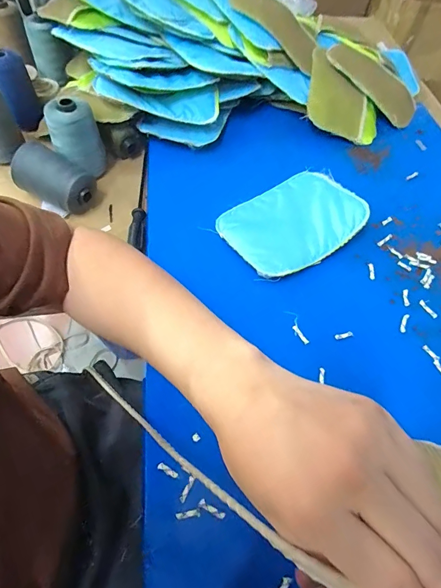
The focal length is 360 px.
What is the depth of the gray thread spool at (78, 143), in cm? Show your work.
Opposite edges: (67, 97), (97, 179)
Actual size ≈ 13.2 cm
Size in pixels = √((97 - 67)² + (179 - 97)²) = 87 px
Depth = focal length × actual size / size in pixels = 360 × 13.2 / 87 = 54.6 cm
